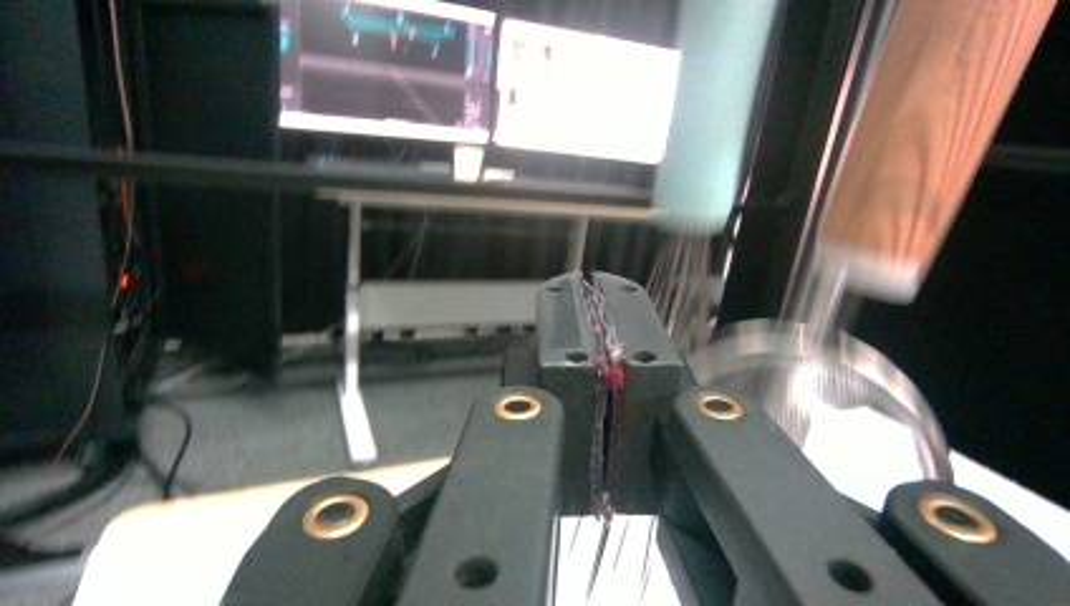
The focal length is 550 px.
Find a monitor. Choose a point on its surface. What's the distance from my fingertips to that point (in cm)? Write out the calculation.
Where the fingertips would meet: at (584, 313), depth ≈ 11.2 cm
Monitor: at (384, 59), depth ≈ 144.0 cm
Ahead = object depth - fingertip depth = 144.0 - 11.2 = 132.8 cm
Right of the fingertips ≈ -40.7 cm
Down from the fingertips ≈ -64.8 cm
Distance = √(ahead² + right² + down²) = √(132.8² + (-40.7)² + (-64.8)²) = 153.3 cm
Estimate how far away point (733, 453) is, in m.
0.06
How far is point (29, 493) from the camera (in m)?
1.21
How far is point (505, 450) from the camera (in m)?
0.06
